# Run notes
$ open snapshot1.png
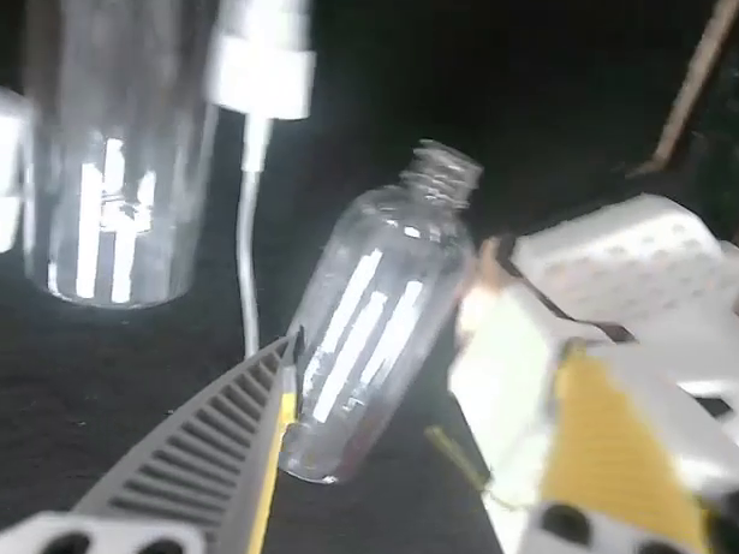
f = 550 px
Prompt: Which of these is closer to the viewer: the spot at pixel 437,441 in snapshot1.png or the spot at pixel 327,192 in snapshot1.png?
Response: The spot at pixel 327,192 in snapshot1.png.

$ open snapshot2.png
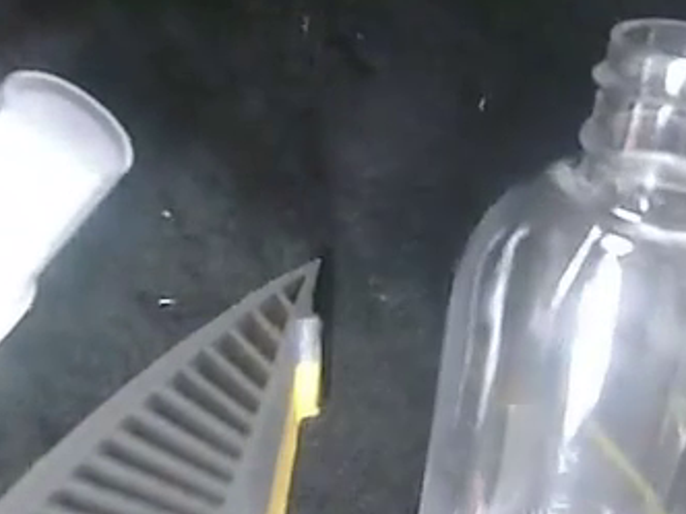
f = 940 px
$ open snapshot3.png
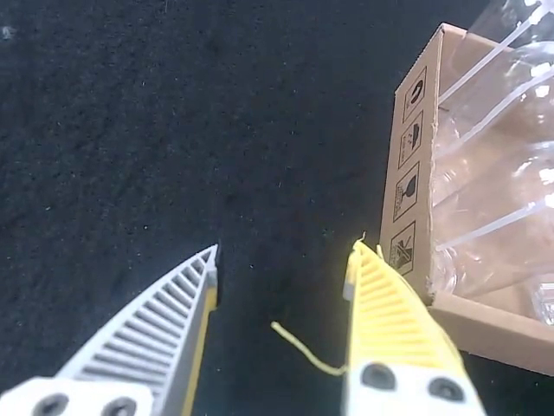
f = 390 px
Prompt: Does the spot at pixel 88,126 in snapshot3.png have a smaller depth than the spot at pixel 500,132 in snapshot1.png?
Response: No.

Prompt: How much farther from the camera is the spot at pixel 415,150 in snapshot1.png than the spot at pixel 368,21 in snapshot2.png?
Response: 5.8 centimeters.

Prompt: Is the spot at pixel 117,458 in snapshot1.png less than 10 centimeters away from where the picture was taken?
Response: No.

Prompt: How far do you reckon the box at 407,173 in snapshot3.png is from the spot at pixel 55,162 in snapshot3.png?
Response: 17.4 centimeters.

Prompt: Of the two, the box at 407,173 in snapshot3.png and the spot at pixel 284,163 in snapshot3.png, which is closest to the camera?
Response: The box at 407,173 in snapshot3.png.

